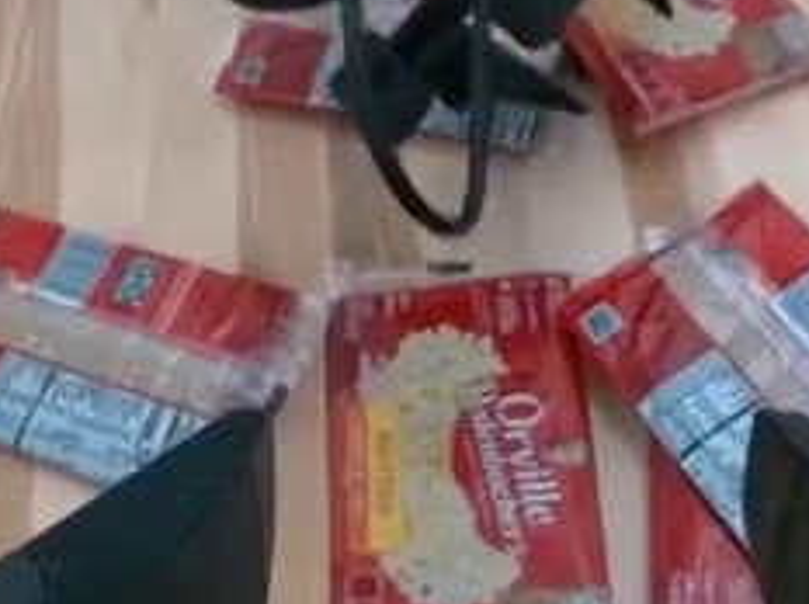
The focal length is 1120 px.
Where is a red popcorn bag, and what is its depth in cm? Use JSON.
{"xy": [95, 345], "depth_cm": 47.8}
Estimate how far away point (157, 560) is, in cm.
7.3
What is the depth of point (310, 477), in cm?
44.4
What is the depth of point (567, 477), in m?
0.422
